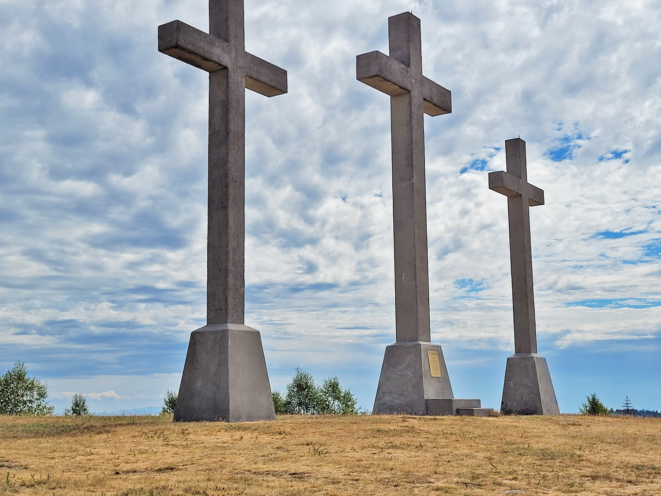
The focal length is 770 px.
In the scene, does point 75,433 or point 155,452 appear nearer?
point 155,452

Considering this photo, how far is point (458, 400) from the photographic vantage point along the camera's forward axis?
13.8 metres

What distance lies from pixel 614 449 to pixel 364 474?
12.4 ft

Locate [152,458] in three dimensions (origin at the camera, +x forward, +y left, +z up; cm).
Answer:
(812, 184, -218)

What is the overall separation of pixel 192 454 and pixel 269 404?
3824 mm

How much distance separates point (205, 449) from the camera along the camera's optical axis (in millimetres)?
8603

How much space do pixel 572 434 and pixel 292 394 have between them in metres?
19.5

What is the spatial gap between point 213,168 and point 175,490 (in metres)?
6.95

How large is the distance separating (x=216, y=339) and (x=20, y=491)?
5314mm

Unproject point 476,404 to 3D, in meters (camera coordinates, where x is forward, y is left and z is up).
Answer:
(14.19, -2.68, -2.86)

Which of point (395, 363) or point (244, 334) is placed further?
point (395, 363)

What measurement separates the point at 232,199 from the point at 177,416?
344cm

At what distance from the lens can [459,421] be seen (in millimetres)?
11750

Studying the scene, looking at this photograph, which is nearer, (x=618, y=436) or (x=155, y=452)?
(x=155, y=452)

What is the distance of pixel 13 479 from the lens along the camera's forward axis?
701cm

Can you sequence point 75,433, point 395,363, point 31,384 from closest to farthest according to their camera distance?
1. point 75,433
2. point 395,363
3. point 31,384

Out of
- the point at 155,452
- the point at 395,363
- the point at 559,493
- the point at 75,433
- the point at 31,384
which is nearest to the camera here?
the point at 559,493

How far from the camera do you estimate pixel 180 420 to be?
38.3ft

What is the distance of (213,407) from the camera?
11.4m

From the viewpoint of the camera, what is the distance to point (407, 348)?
47.5 ft

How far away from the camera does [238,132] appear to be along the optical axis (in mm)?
12735

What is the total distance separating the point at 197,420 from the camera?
1152 cm

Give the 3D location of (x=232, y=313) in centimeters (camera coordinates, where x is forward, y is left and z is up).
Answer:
(1206, 152, -102)
